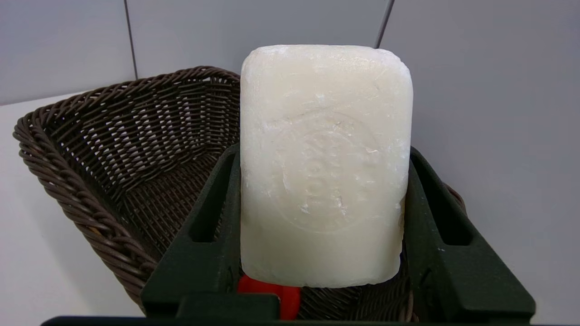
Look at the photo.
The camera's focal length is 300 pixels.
Q1. Verify: width of the soap > 10 cm?
1. Yes
2. No
A1. 2

Q2. Figure out the length of the soap.
1. 16.3 cm
2. 30.0 cm
3. 8.9 cm
A2. 3

Q3. Depth to the soap, please.
1. 6.6 cm
2. 4.2 cm
3. 10.3 cm
4. 2.7 cm
A3. 3

